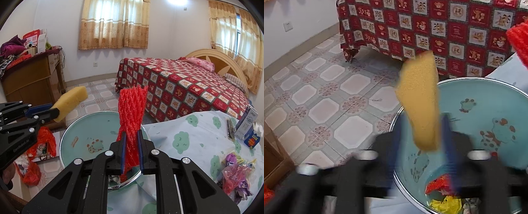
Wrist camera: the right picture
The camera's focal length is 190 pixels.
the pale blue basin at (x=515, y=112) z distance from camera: 26.8 cm
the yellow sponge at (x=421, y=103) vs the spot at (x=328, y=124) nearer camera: the yellow sponge at (x=421, y=103)
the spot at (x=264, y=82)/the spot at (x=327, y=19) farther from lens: the spot at (x=327, y=19)
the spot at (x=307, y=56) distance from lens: 180.9 cm
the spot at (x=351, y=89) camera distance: 130.9 cm
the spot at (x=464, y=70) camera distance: 89.7 cm
